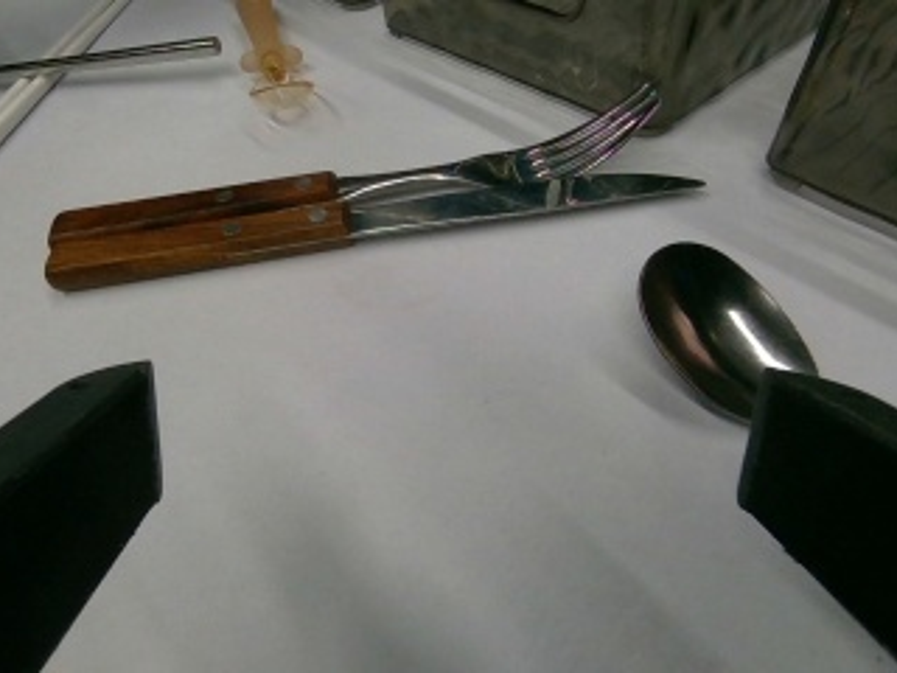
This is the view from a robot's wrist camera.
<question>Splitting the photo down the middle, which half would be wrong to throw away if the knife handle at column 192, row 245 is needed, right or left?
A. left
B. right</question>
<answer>A.</answer>
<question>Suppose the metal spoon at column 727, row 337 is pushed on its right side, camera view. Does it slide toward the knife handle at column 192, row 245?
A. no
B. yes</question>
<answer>B.</answer>
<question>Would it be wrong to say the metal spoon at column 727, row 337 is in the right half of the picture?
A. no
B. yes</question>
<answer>A.</answer>
